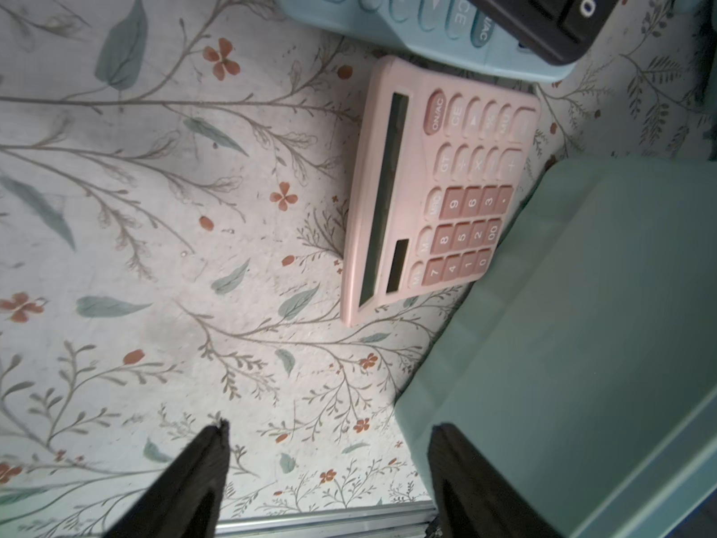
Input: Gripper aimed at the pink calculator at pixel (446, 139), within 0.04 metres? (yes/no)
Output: No.
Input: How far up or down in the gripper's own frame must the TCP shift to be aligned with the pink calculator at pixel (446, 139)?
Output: 0.073 metres up.
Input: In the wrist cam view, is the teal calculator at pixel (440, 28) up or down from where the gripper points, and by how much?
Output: 0.117 metres up.
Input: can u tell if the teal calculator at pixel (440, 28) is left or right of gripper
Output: Right.
